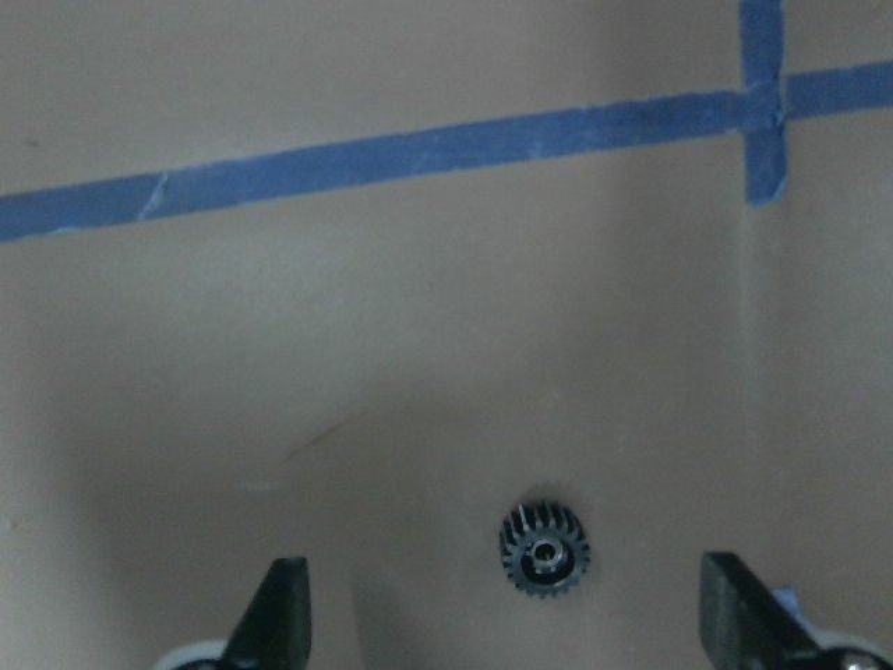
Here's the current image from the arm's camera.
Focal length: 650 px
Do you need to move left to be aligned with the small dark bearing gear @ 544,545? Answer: no
